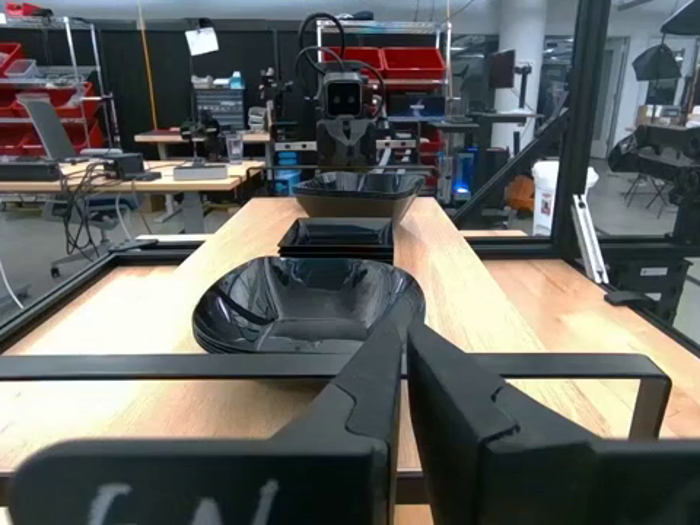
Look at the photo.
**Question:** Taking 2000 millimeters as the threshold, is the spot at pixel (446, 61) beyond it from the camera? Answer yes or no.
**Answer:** yes

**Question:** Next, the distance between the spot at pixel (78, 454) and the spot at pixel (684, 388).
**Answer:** 513 millimeters

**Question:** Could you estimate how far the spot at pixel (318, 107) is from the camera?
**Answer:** 590 millimeters

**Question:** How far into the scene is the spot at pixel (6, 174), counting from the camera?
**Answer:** 2014 millimeters

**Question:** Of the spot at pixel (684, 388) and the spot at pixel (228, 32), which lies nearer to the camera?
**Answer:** the spot at pixel (684, 388)

